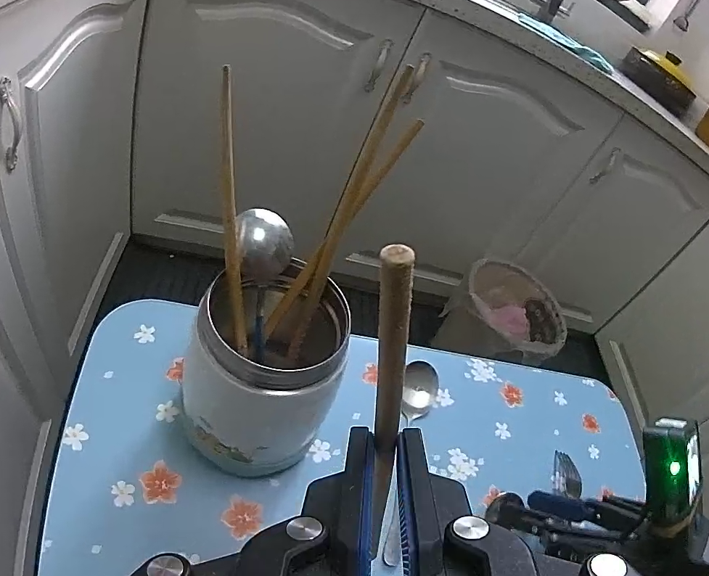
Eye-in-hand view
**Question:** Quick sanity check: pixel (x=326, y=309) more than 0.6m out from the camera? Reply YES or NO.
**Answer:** NO.

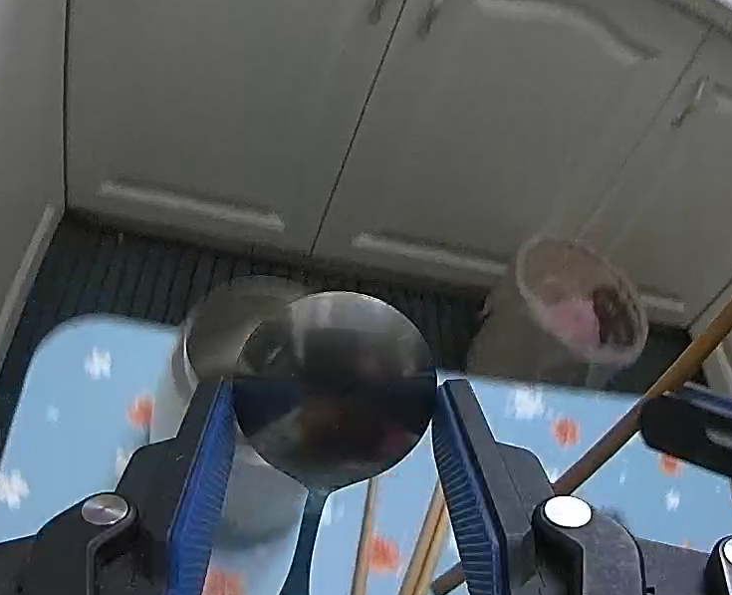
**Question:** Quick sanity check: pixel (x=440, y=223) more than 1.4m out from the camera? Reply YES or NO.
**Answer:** NO.

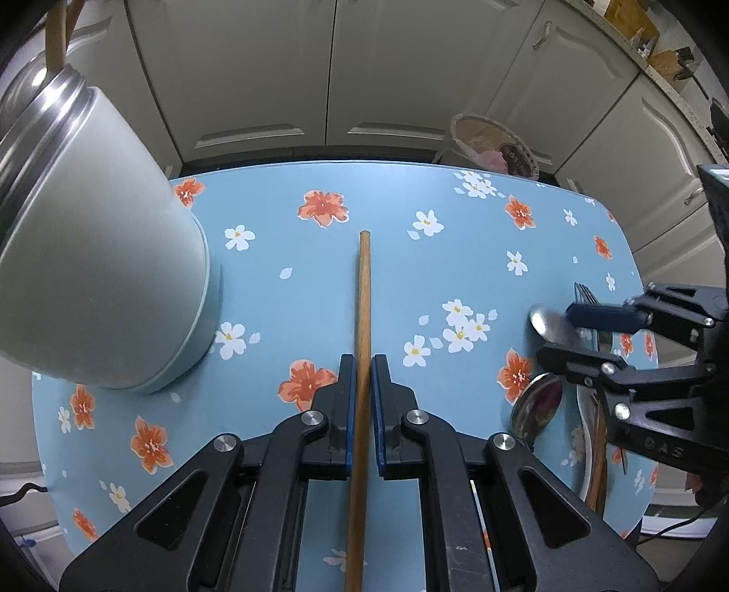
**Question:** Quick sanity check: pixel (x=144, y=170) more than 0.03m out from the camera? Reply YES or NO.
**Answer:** YES.

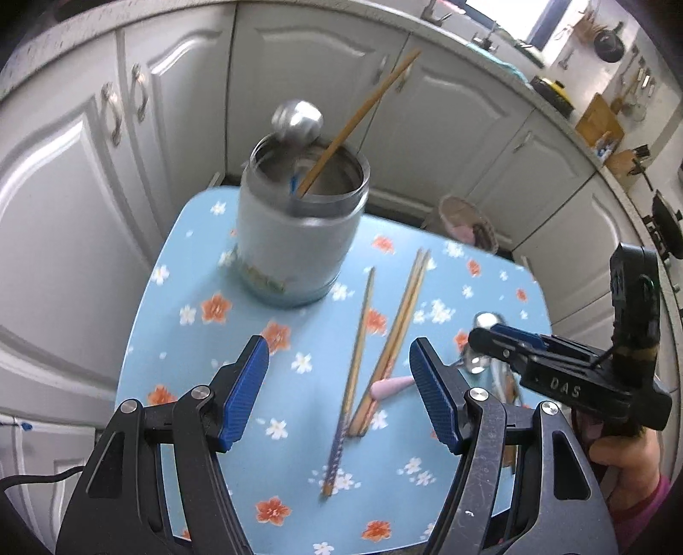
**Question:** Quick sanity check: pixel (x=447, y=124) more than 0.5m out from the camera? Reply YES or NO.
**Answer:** YES.

